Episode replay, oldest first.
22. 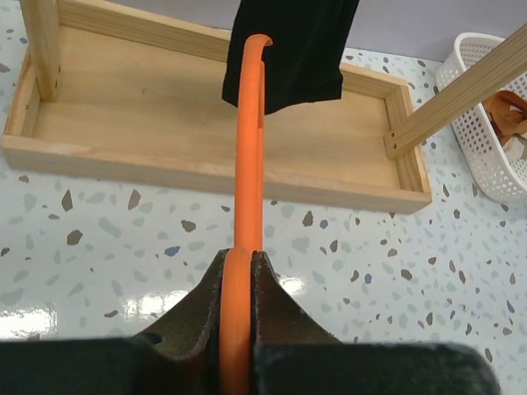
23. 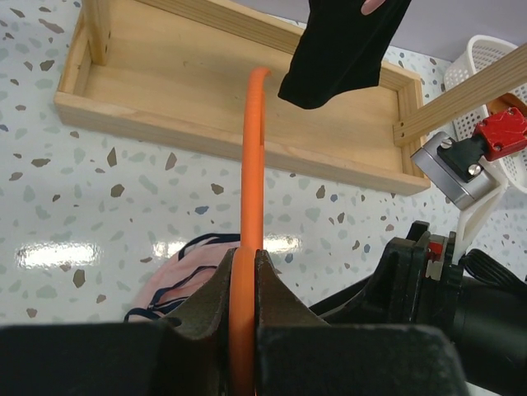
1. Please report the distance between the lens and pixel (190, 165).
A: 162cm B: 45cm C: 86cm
B: 45cm
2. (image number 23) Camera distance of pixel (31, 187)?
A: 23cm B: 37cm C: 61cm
B: 37cm
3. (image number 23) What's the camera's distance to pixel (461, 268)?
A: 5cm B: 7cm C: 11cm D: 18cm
D: 18cm
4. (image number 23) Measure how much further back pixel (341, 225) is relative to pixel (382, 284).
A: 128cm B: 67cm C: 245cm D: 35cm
D: 35cm
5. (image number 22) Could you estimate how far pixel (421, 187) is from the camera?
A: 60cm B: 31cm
A: 60cm
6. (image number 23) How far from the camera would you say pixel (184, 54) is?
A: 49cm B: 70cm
A: 49cm
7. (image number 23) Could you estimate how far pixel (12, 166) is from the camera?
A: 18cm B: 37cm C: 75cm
B: 37cm
